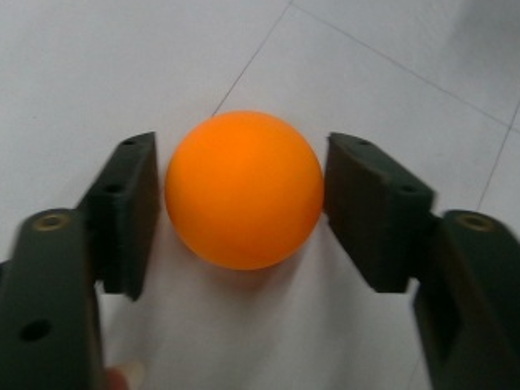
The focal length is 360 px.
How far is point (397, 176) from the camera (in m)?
0.08
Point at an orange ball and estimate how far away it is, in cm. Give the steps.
Position in the image: (244, 176)
Endpoints: (188, 246), (299, 135)
Size in pixels = √((299 − 188)² + (246 − 135)²) = 157 px
Real size ≈ 3.8 cm
Depth = focal length × real size ÷ size in pixels = 360 × 3.8 ÷ 157 = 8.7 cm
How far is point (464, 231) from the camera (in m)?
0.07
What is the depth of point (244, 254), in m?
0.08
